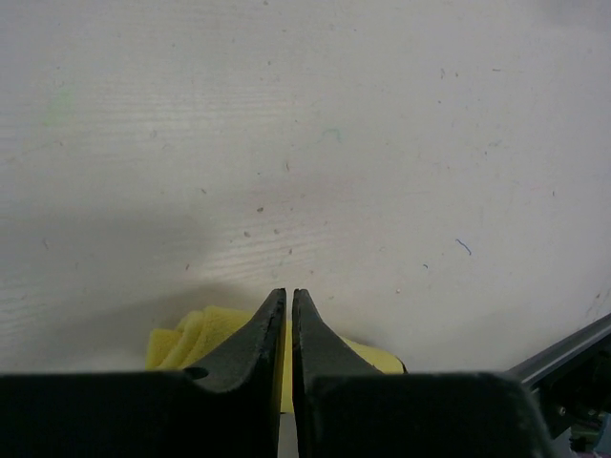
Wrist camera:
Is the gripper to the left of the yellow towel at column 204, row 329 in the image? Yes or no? no
